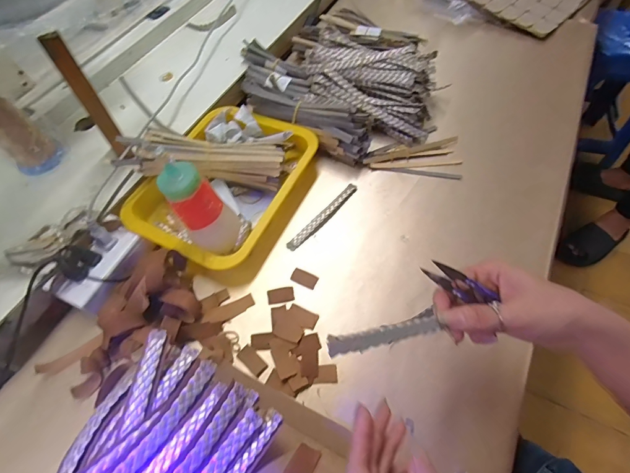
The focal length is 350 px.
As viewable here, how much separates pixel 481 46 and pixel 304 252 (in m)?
0.572

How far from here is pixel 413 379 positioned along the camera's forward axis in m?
0.388

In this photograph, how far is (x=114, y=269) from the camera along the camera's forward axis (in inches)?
17.17

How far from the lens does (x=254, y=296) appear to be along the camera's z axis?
1.466ft

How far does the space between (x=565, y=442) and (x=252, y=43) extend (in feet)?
3.865

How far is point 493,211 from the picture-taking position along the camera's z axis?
534 mm

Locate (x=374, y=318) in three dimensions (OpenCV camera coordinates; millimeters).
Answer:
(71, 99, 427)

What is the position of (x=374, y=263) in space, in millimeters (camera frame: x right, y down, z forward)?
(78, 35, 462)

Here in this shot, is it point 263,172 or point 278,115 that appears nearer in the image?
point 263,172

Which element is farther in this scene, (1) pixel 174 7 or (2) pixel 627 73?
(2) pixel 627 73

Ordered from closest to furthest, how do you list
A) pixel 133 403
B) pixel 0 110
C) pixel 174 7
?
1. pixel 133 403
2. pixel 0 110
3. pixel 174 7

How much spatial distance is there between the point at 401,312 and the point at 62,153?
21.42 inches

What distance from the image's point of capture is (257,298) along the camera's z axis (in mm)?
446

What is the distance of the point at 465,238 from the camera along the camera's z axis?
0.502 m

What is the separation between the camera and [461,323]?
281 millimetres

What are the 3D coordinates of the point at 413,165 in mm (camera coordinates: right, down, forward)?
(150, -108, 540)

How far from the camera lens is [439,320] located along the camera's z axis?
28.3 centimetres

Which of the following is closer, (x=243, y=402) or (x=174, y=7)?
(x=243, y=402)

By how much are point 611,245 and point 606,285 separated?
13.8 centimetres

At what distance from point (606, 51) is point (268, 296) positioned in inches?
53.83

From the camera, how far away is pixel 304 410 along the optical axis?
0.373 meters

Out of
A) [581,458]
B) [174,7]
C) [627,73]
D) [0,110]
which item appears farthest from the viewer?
[627,73]

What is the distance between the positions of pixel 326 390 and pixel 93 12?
82.0 centimetres
